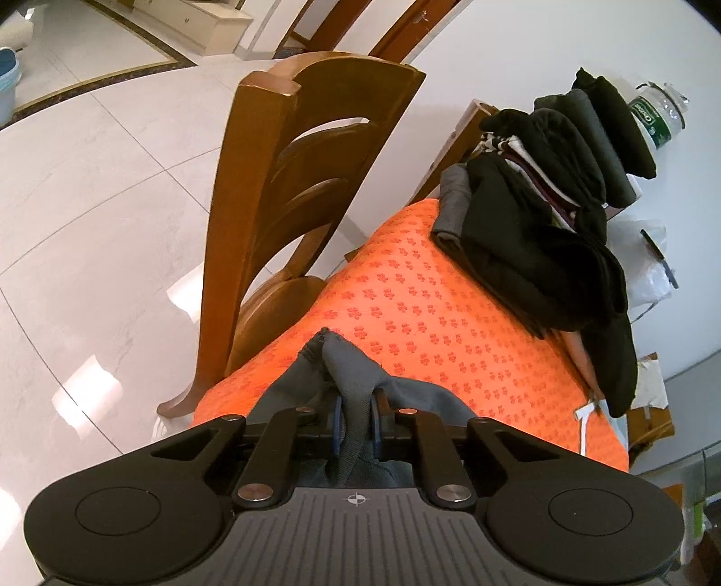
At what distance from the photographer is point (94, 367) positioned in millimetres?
708

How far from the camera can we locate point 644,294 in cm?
72.5

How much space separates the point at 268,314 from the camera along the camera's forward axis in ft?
2.052

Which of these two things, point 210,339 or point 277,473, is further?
point 210,339

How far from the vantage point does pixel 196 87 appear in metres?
1.433

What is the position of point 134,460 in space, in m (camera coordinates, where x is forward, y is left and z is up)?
(0.061, 0.052, -0.034)

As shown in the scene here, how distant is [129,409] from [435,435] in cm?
92.0

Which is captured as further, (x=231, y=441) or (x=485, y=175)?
(x=485, y=175)

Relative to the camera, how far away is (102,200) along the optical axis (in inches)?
35.35

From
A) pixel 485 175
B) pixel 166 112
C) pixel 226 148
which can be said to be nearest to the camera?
pixel 226 148

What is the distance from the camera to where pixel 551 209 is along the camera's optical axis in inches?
17.59

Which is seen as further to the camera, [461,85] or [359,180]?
[461,85]

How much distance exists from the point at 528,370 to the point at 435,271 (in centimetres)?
19.0

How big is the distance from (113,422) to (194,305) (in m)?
0.442

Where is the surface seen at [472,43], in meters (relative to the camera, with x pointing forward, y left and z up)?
(0.828, -0.392, 0.911)

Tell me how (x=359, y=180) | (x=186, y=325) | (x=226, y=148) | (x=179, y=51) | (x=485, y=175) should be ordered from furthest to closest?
(x=179, y=51) → (x=186, y=325) → (x=359, y=180) → (x=485, y=175) → (x=226, y=148)

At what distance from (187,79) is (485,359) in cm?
208.4

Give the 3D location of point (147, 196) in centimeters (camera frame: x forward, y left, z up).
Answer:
(101.4, 76.4, 42.5)

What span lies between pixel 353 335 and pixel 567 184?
1.487 ft

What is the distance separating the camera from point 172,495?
0.052 m

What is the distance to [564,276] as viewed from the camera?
0.399 metres

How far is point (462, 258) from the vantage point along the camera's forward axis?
0.398 m

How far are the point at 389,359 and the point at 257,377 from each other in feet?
0.345
